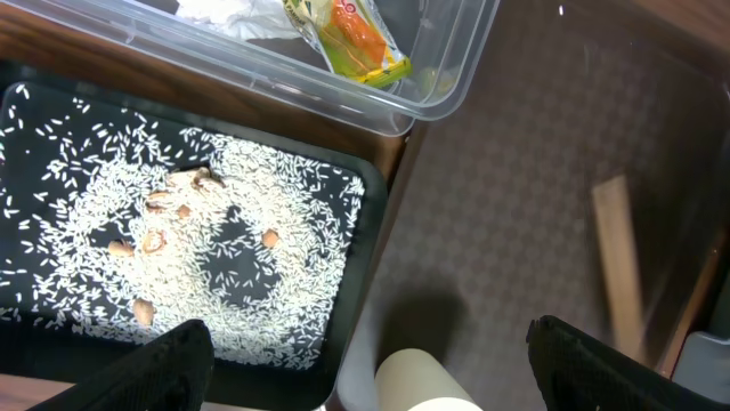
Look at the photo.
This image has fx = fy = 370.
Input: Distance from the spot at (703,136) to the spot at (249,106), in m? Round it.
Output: Going straight from the spot at (249,106) to the spot at (703,136) covers 0.40 metres.
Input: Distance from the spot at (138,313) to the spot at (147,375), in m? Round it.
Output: Going straight from the spot at (147,375) to the spot at (138,313) covers 0.24 metres.
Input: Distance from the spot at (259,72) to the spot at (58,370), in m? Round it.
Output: Going straight from the spot at (58,370) to the spot at (259,72) covers 0.24 metres.
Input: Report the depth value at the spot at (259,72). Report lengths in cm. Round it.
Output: Measured from the camera, the spot at (259,72) is 26 centimetres away.
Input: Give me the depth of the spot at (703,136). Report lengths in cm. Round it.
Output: The depth of the spot at (703,136) is 34 centimetres.
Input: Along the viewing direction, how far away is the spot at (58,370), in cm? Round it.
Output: The distance between the lens and the spot at (58,370) is 25 centimetres.
